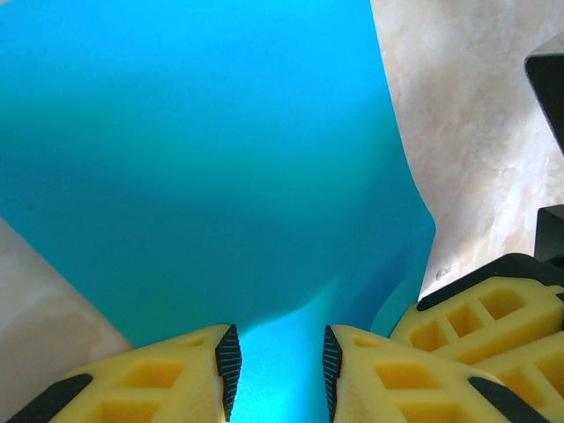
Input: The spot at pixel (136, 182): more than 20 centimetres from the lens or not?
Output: no
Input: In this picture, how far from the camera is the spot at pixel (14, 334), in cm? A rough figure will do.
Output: 6 centimetres.
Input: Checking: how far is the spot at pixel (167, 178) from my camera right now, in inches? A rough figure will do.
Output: It's 3 inches away.
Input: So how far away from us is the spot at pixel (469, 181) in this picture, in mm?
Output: Roughly 159 millimetres from the viewpoint.
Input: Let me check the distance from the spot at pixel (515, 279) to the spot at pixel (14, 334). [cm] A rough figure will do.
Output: Around 12 centimetres.
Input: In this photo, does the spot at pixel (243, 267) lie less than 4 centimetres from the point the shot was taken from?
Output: no
